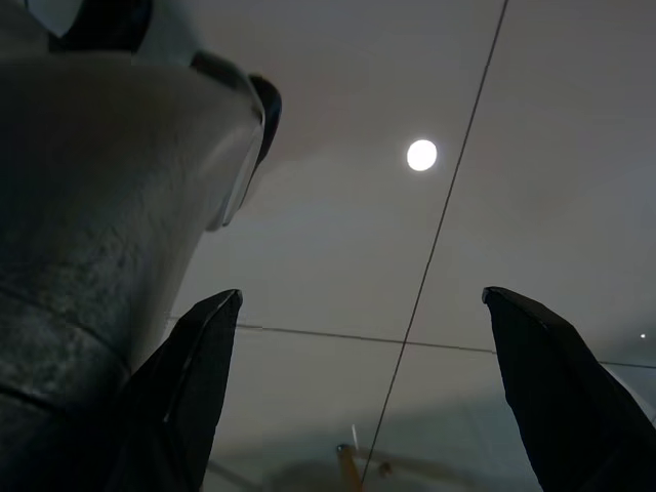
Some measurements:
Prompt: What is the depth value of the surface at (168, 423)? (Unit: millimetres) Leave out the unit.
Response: 66

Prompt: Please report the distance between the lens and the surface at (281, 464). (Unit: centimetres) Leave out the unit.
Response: 81.0

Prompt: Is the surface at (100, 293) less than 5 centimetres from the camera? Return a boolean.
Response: false

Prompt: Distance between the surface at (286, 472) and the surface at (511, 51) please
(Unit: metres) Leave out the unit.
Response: 0.827

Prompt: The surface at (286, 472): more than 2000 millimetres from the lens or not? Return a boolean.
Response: false

